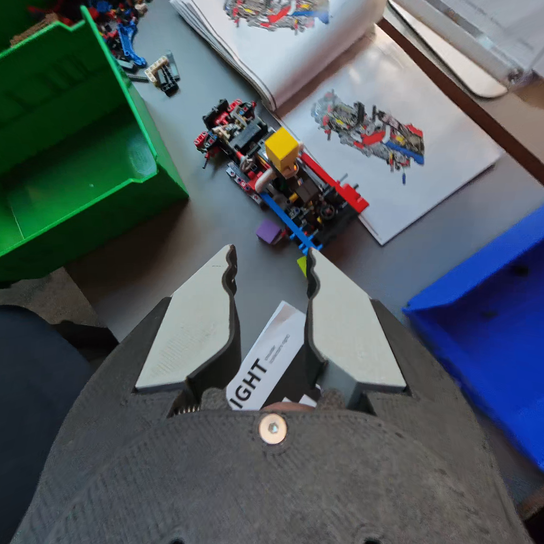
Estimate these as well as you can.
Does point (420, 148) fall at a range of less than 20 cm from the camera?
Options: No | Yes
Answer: No
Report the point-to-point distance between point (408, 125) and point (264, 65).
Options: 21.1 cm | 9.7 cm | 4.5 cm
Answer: 21.1 cm
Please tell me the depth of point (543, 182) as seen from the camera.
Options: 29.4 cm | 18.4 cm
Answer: 29.4 cm
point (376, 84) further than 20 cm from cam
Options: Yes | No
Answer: Yes
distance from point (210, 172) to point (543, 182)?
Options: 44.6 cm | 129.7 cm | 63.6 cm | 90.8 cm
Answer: 44.6 cm
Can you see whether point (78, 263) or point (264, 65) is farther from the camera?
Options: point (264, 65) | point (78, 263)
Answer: point (78, 263)
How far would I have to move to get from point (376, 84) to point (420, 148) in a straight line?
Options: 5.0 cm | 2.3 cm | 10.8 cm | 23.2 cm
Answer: 10.8 cm
